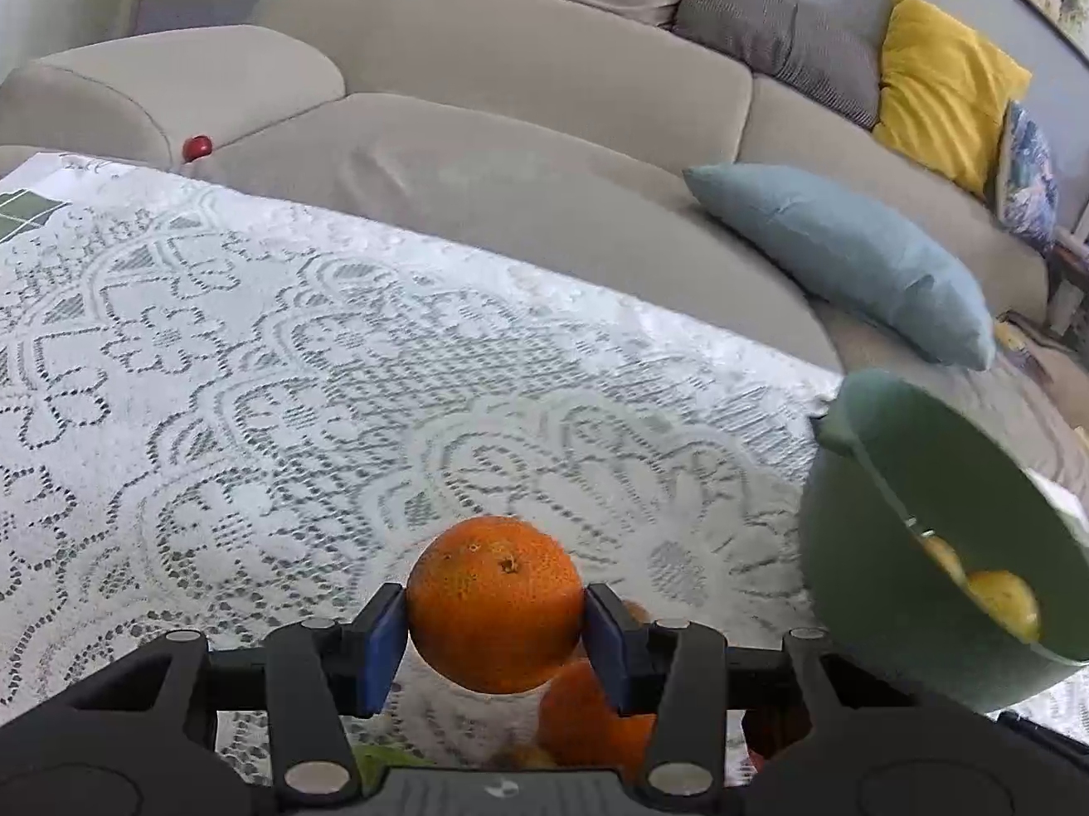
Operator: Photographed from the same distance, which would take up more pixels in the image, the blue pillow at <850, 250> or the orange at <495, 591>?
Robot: the blue pillow
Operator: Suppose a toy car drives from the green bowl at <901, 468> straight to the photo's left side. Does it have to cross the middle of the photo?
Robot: yes
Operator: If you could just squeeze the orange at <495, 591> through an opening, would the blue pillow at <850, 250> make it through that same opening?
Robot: no
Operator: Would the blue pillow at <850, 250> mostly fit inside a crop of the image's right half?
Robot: yes
